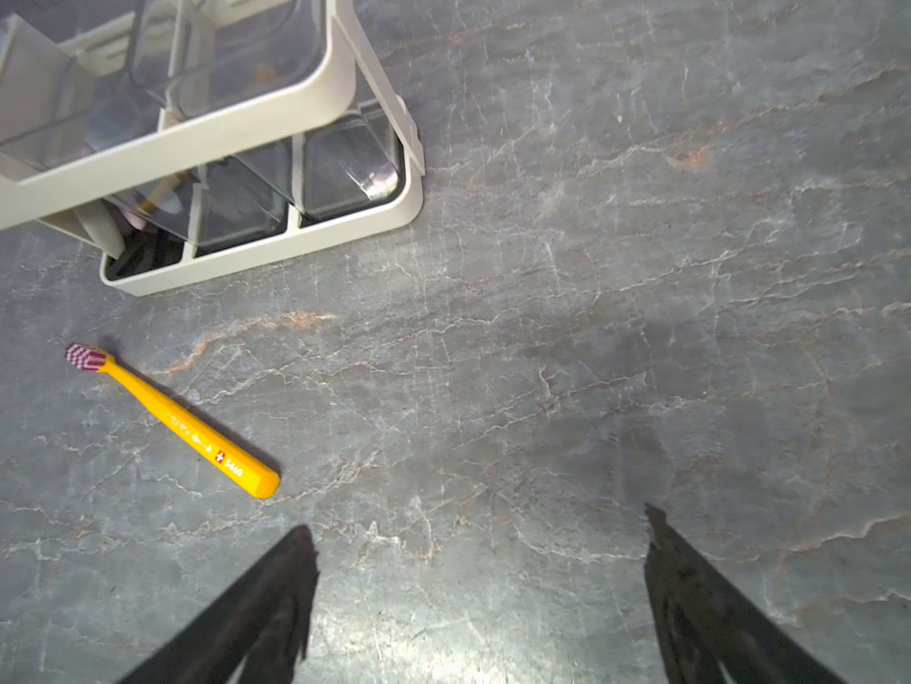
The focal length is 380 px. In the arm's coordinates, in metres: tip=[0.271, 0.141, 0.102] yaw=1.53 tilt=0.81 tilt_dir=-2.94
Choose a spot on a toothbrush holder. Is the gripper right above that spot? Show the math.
Toothbrush holder: pixel (164, 150)
Spot straight below the gripper: (525, 511)
Offset right in the image ≈ -0.141 m
Offset up in the image ≈ 0.136 m
Image right, in the arm's axes = (cos(yaw), sin(yaw)) = (cos(1.53), sin(1.53)) = (0.041, 0.999)
Image up, in the arm's axes = (-sin(yaw), cos(yaw)) = (-0.999, 0.041)
Move = offset right * image right + offset up * image up = -0.141 * (0.041, 0.999) + 0.136 * (-0.999, 0.041) = (-0.142, -0.135) m
New position = tip + move = (0.271, 0.141) + (-0.142, -0.135) = (0.129, 0.006) m
Distance to move = sqrt((-0.142)^2 + (-0.135)^2) = 0.196 m
Lined up (within 0.02 m)? 0.196 >= 0.02, so no
